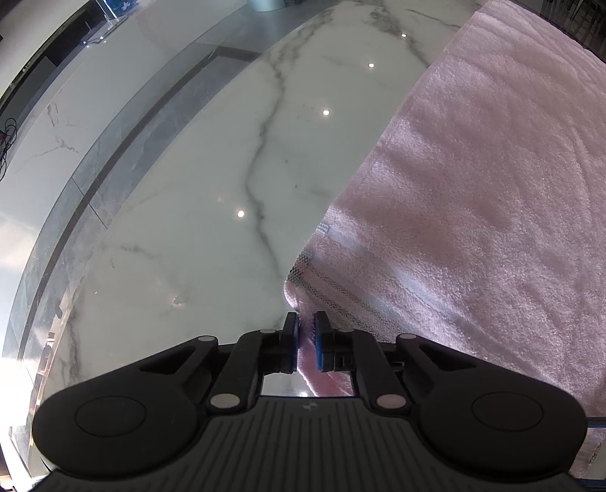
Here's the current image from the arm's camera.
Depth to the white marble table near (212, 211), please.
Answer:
around 17.6 centimeters
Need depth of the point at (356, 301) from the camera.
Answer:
around 14.9 centimeters
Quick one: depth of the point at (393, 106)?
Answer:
around 18.0 centimeters
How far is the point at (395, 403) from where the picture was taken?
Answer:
around 5.5 centimeters
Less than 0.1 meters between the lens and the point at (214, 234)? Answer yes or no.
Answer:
no
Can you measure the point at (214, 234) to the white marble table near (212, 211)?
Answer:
around 1.6 centimeters
